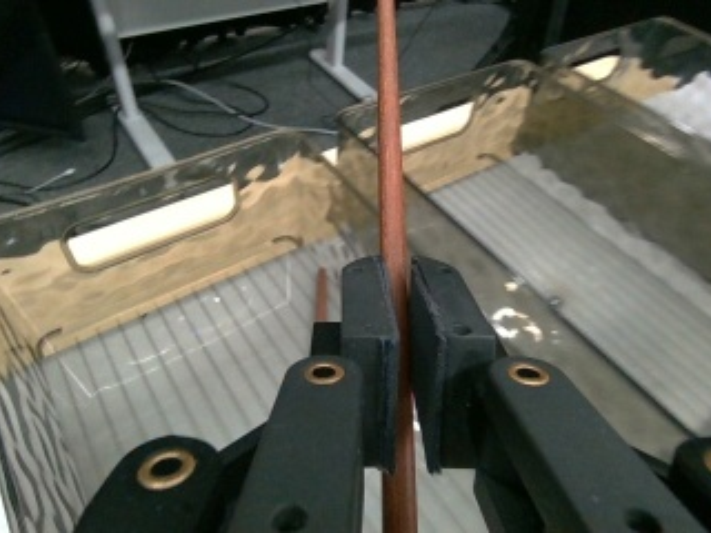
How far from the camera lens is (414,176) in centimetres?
33.1

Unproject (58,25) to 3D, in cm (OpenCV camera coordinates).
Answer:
(-101.8, -82.9, 163.7)

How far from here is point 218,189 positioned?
245 mm

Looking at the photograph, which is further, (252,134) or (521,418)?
(252,134)

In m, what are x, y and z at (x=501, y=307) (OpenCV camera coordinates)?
(0.061, 0.017, 0.201)

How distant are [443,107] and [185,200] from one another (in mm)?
176

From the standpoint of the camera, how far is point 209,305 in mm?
260

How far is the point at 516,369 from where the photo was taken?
72 millimetres

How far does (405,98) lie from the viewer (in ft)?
0.94

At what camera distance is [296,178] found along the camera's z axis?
10.40 inches

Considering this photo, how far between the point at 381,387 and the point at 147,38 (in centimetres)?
204.9

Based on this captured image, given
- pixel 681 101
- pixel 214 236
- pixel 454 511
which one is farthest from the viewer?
pixel 681 101

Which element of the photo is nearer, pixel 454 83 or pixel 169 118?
pixel 454 83

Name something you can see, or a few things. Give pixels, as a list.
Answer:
- reddish-brown chopstick (394, 200)

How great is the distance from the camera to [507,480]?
6.9 cm

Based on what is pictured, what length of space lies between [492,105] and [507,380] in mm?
306

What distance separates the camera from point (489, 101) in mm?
332

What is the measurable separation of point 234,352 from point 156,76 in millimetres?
1704
